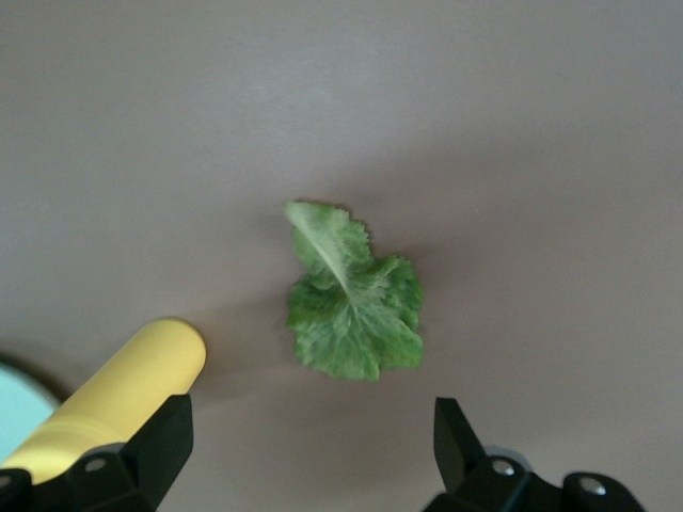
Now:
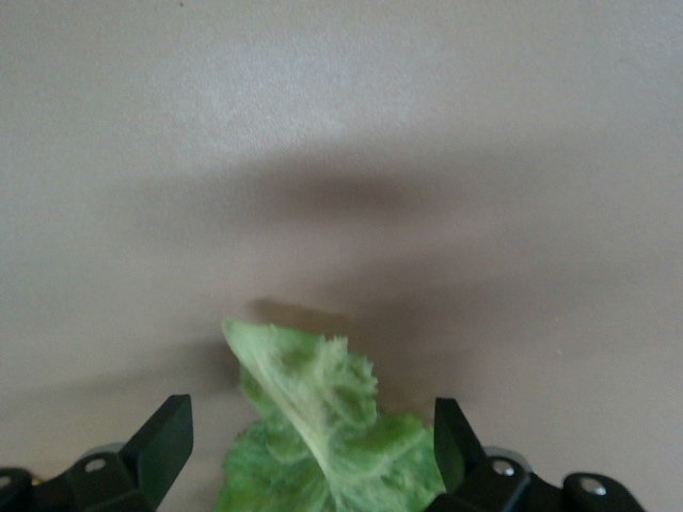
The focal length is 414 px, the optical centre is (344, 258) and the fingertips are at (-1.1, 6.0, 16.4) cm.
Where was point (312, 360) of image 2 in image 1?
[329, 219]
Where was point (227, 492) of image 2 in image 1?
[292, 316]
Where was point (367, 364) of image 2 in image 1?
[361, 225]
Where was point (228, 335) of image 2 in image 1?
[284, 209]
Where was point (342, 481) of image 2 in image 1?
[356, 296]
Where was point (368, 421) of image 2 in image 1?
[366, 258]
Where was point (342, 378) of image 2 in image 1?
[347, 233]
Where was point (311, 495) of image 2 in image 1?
[339, 308]
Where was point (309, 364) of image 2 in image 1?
[328, 222]
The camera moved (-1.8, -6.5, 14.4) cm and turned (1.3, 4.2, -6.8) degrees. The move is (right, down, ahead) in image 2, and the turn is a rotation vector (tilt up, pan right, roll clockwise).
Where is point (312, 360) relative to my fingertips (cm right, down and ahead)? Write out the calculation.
Same point in image 1: (329, 219)
Lens distortion: small
Without the rotation = (329, 219) rotated by (-1.3, -4.2, 6.8) degrees = (303, 225)
Shift in y = 225 - 360 = -135 px
Pixels from centre = 225 - 258 = -33 px
Depth = (focal length × move down - pixels from centre × move ahead) / shift = (414 × (-6.5) - (-33) × 14.4) / (-135) = (-2691 - (-475.2)) / (-135) = -2215.8 / (-135) = 16.4 cm
Right of the camera = (x - centre x) × depth / focal length = (312 - 344) × 16.4 / 414 = -1.3 cm
Down from the camera = (y - centre y) × depth / focal length = (360 - 258) × 16.4 / 414 = 4.0 cm
From the fingertips = (right, down, depth) - fingertips = (-1.3, 4.0, 16.4) - (-1.1, 6.0, 16.4) = (-0.2, -2.0, 0.0) cm
Between the fingers? no
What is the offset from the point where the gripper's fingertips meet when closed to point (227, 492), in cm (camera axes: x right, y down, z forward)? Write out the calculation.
Same point in image 1: (292, 316)
Lens distortion: small
Without the rotation = (292, 316) rotated by (-1.3, -4.2, 6.8) degrees = (253, 318)
Shift in y = 318 - 492 = -174 px
Pixels from centre = 318 - 258 = 60 px
Depth = (focal length × move down - pixels from centre × move ahead) / shift = (414 × (-6.5) - 60 × 14.4) / (-174) = (-2691 - 864) / (-174) = -3555 / (-174) = 20.4 cm
Right of the camera ≈ -5.8 cm
Down from the camera ≈ 11.7 cm
From the fingertips = (right, down, depth) - fingertips = (-5.8, 11.7, 20.4) - (-1.1, 6.0, 16.4) = (-4.7, 5.7, 4.0) cm
Between the fingers? no
